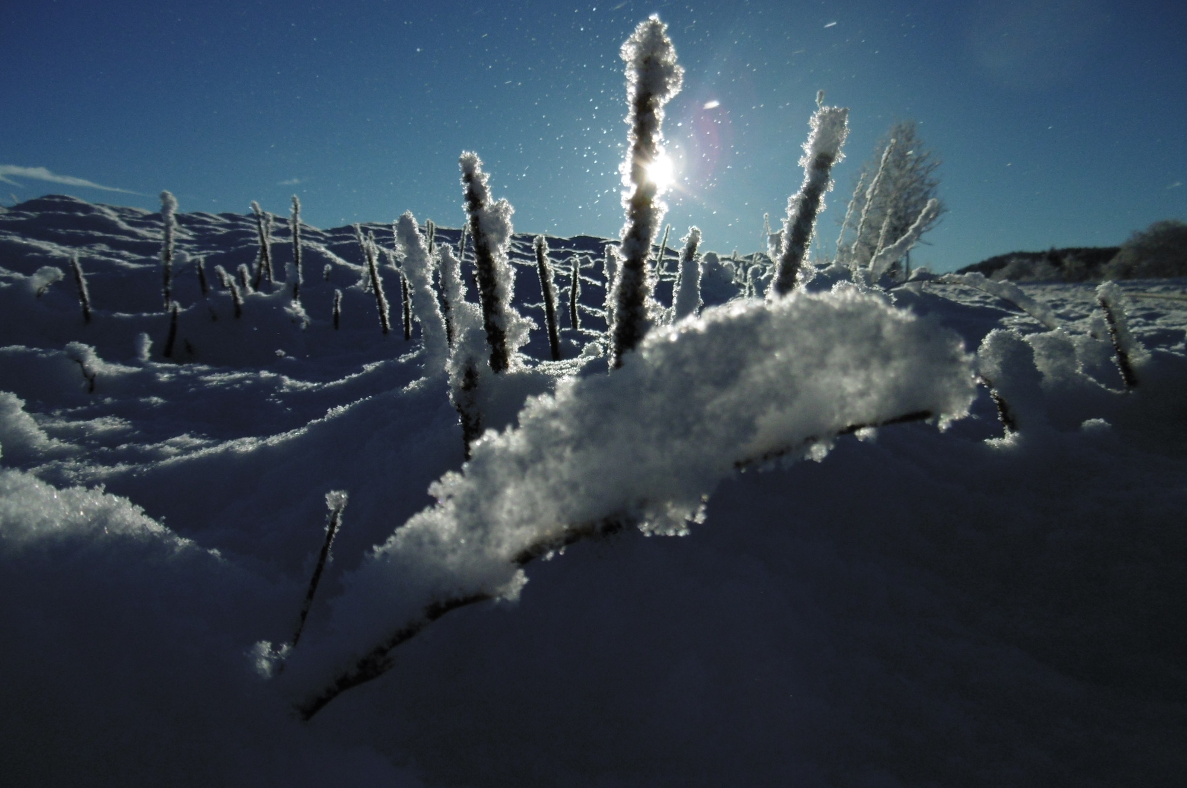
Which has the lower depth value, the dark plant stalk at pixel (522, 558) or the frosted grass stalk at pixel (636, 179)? the dark plant stalk
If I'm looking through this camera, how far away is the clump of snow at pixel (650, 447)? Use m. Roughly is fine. 0.15 m
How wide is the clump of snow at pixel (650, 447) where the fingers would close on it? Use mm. 41 mm
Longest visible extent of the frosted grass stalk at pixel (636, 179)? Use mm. 143 mm
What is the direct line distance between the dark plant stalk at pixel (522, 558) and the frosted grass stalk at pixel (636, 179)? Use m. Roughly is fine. 0.16 m
